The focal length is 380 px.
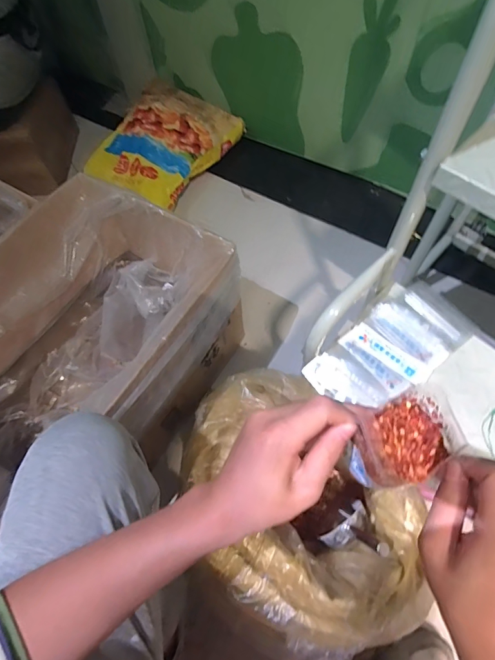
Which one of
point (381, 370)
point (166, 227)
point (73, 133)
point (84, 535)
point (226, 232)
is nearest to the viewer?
point (84, 535)

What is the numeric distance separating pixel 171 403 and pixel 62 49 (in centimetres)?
136.8

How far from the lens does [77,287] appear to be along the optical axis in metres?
0.758

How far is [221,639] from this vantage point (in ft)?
2.080

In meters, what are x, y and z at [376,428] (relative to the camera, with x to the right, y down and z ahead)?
(0.096, 0.073, 0.283)

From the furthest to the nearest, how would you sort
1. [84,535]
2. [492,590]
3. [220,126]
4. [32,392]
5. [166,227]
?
[220,126], [32,392], [166,227], [84,535], [492,590]

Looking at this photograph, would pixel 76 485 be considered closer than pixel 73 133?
Yes

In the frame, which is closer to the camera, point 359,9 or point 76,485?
point 76,485

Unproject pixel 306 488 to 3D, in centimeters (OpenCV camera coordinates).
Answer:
(4.2, 11.3, 27.0)

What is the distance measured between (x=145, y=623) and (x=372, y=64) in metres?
1.114

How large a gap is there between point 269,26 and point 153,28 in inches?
15.48

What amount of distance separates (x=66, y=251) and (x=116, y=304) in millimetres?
157

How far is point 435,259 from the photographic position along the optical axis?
0.959 meters

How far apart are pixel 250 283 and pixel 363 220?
410mm

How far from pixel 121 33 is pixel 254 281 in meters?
0.932

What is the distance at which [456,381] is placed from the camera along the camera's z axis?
1.862ft

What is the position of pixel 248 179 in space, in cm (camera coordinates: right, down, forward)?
(0.3, -46.0, 115.8)

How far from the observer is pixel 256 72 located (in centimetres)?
106.0

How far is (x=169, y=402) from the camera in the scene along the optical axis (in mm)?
632

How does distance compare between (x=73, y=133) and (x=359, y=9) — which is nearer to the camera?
(x=359, y=9)

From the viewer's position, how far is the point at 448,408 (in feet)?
1.779

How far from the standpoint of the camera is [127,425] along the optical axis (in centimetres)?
53.0

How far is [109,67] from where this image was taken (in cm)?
131.0
